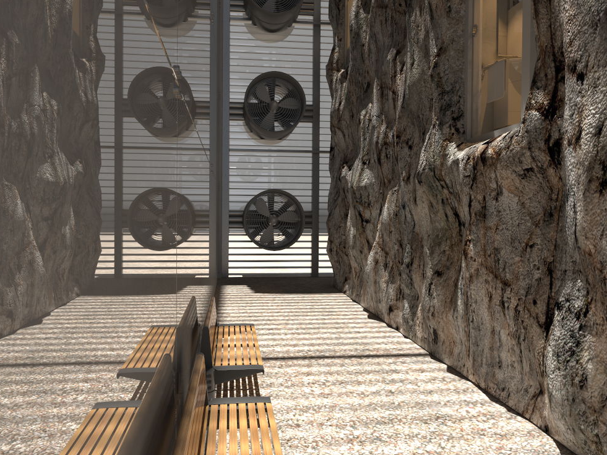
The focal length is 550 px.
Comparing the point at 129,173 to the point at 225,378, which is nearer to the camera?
the point at 129,173

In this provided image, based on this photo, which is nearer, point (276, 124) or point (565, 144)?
point (565, 144)

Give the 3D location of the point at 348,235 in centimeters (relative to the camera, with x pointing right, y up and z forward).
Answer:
(94, -16, 1146)

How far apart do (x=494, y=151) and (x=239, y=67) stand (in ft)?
38.2

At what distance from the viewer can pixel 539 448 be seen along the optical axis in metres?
4.16

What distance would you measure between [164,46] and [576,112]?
2938 mm

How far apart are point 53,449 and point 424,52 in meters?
7.17

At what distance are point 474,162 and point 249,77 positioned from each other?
441 inches

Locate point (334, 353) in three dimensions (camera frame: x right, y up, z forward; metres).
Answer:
(0.39, -1.60, 6.96)

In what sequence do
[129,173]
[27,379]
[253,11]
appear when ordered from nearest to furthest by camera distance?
1. [27,379]
2. [129,173]
3. [253,11]

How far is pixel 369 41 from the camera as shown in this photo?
9.98 metres

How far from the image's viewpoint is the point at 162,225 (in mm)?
2554

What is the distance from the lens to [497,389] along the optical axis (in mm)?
5279

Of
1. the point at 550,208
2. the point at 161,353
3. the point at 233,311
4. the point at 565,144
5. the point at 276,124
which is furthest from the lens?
the point at 276,124

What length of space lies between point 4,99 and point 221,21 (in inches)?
611

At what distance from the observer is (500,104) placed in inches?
240

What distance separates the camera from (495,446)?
4.20m

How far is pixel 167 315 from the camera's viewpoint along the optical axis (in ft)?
9.20

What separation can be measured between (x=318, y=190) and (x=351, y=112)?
14.2ft

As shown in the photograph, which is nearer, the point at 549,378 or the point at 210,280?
the point at 549,378

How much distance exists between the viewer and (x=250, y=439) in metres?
3.21

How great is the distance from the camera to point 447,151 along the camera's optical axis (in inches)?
245

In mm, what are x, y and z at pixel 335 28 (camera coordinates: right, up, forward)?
(790, 4984, 13735)
